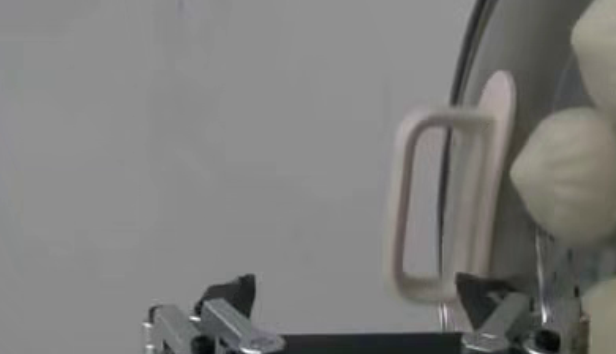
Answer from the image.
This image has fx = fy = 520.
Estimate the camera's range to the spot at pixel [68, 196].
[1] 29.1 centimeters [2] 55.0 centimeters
2

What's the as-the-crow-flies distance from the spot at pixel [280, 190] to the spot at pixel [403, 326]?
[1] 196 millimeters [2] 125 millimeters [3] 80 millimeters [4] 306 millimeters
1

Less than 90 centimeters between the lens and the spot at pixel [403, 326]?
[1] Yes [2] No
1

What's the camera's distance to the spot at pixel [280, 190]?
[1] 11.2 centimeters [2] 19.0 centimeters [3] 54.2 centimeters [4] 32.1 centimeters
3

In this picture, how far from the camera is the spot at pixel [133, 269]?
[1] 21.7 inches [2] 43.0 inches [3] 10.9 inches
1

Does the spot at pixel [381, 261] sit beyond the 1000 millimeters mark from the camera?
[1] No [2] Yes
1

